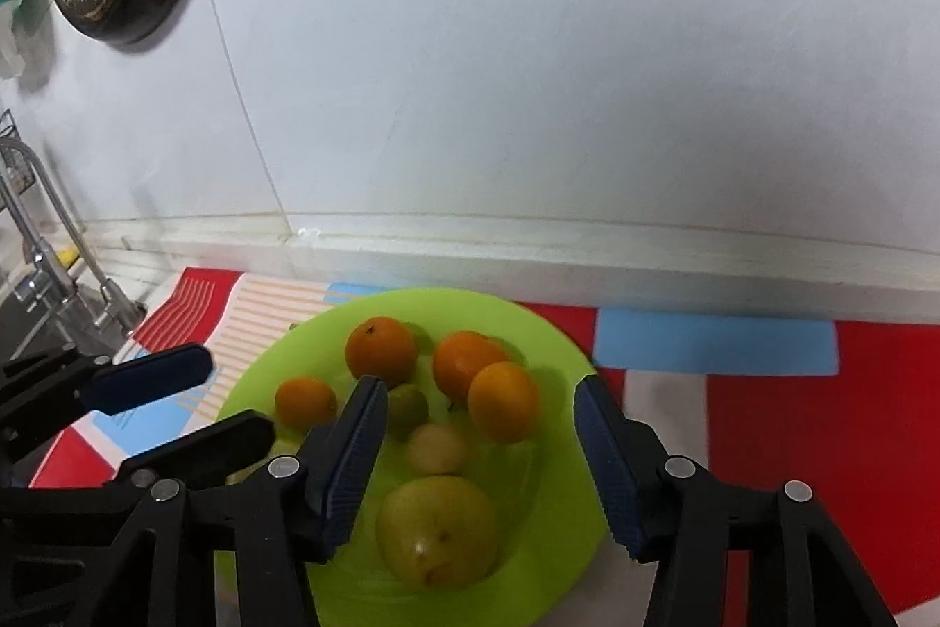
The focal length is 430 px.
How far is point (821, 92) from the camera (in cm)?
15.1
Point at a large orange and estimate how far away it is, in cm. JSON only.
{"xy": [460, 353], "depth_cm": 20.7}
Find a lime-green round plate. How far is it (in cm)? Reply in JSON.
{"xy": [537, 482], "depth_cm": 17.6}
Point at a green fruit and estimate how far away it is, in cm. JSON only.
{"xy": [438, 525], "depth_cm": 12.9}
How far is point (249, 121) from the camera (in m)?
0.26
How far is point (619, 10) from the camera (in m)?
0.16
